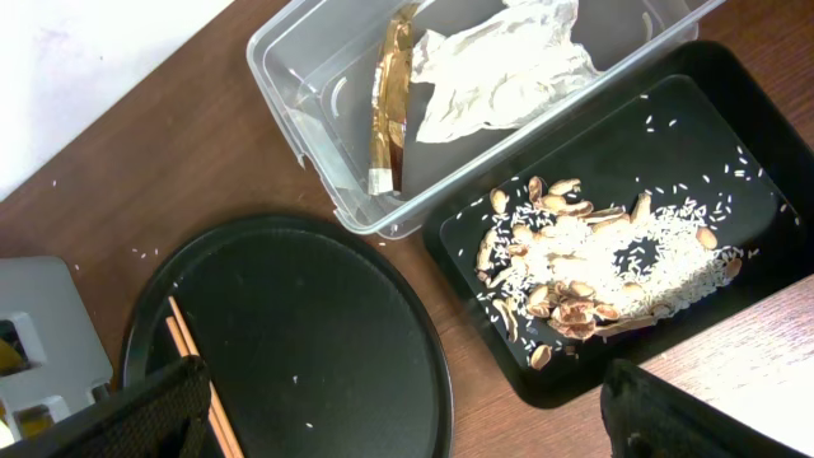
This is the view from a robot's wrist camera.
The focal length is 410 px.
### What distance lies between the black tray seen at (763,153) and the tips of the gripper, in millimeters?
378

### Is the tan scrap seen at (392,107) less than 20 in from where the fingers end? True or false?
True.

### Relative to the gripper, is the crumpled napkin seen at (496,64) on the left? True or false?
False.

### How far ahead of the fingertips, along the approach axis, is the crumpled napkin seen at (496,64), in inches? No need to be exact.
12

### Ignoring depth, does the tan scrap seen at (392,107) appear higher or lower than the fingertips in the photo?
Higher.

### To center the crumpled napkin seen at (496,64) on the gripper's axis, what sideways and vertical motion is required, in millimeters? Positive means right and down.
[79, -52]

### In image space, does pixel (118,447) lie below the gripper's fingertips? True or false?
True.

